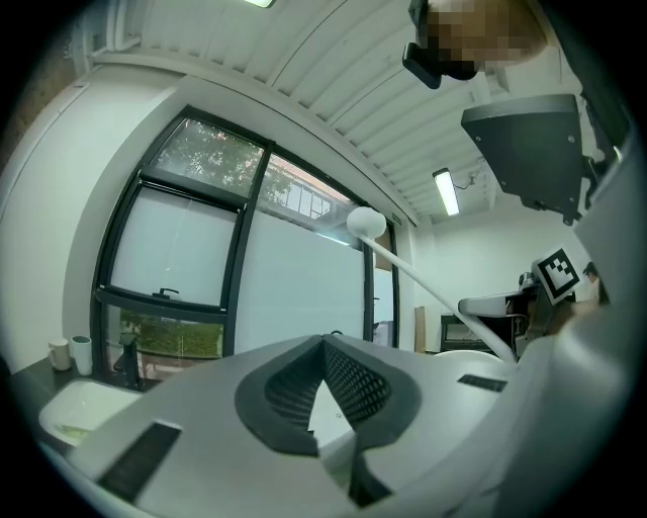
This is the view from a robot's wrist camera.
- 3D dist the spot at (454, 210) to the spot at (457, 278): 4.8 feet
- lens-to-spot at (454, 210) distance: 6.7 feet
- camera depth of the spot at (227, 323): 3.0 feet
- the spot at (369, 212) depth (from camera): 1.3 feet
- camera-to-spot at (450, 346) distance: 6.8 feet
